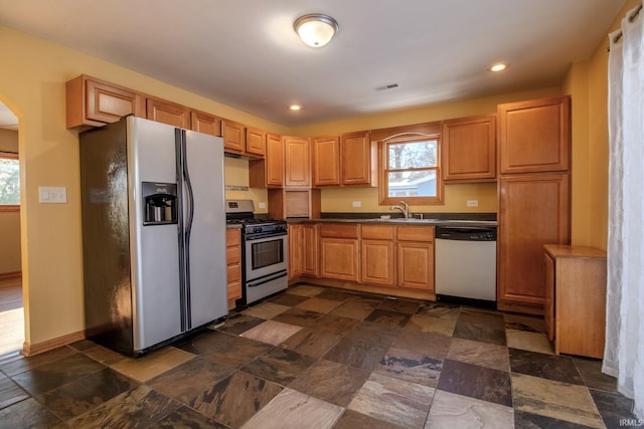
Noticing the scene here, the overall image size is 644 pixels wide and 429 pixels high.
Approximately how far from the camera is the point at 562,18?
7.08 feet

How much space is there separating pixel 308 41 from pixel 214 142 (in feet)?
3.92

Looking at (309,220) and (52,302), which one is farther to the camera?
(309,220)

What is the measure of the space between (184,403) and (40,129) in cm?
232

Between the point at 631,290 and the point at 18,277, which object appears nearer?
the point at 631,290

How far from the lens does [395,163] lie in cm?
436

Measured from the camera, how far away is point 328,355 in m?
2.27

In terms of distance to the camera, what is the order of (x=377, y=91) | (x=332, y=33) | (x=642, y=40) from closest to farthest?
(x=642, y=40) → (x=332, y=33) → (x=377, y=91)

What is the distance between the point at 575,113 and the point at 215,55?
329 cm

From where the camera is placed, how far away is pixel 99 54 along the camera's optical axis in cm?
262

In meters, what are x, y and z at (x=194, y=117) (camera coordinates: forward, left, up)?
(3.20, 1.34, 1.02)

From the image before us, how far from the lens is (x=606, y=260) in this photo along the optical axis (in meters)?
2.08

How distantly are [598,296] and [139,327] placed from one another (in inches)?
127

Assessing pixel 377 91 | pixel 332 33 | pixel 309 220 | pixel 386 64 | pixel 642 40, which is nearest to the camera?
pixel 642 40

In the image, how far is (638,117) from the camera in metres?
1.65

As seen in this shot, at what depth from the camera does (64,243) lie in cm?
250

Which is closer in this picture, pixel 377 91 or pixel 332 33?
pixel 332 33

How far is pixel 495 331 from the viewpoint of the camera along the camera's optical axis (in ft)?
8.74

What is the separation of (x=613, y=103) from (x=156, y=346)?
353 centimetres

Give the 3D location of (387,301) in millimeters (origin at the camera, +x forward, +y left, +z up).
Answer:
(3566, -772, -1025)

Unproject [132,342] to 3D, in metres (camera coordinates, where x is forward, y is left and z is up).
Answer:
(2.22, 1.38, -0.93)

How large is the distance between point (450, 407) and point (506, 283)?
191 cm

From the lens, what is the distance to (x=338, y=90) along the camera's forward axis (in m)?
3.51
